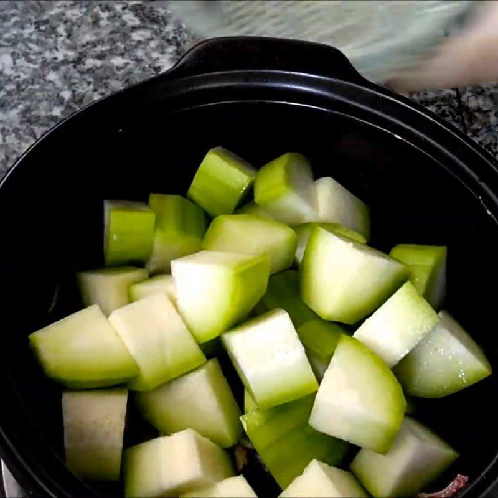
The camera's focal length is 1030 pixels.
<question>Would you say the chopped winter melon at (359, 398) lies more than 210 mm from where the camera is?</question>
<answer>Yes.</answer>
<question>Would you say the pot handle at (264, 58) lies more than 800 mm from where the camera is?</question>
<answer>No.</answer>
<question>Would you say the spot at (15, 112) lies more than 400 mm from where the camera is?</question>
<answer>Yes.</answer>
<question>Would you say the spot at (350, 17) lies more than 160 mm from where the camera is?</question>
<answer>Yes.</answer>
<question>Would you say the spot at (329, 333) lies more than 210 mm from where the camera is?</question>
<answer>Yes.</answer>
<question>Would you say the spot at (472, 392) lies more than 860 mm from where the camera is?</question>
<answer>No.</answer>
